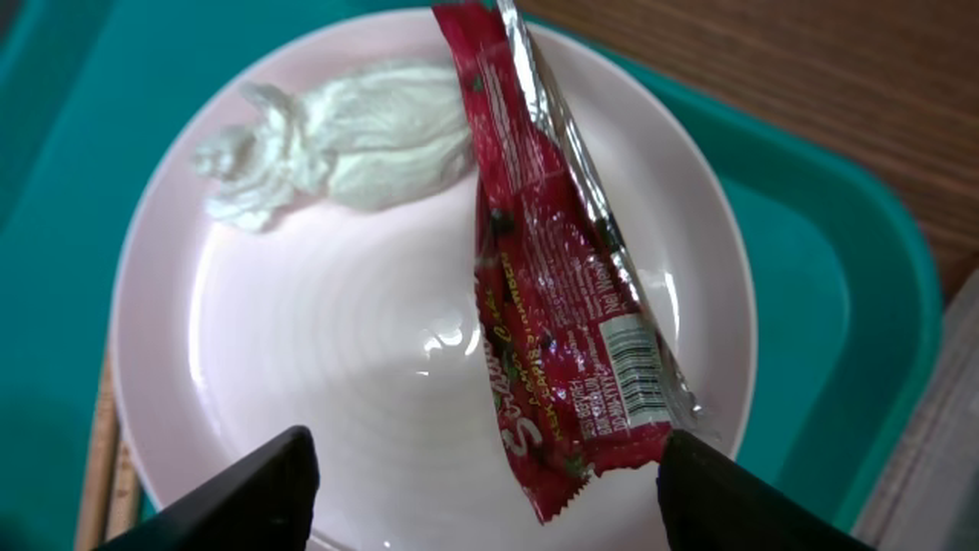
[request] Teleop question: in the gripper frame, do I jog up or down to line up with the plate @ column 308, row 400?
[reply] down
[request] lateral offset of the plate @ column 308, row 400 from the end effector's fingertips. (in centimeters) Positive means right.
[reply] -5.8
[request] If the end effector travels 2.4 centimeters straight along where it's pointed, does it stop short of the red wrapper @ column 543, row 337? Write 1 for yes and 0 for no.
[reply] 1
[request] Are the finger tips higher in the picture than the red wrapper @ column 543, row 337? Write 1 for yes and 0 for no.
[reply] 0
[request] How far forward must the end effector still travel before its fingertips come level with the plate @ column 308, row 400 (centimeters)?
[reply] 5.7
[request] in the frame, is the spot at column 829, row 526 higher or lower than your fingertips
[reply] lower
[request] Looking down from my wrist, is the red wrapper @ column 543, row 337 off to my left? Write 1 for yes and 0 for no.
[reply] 0
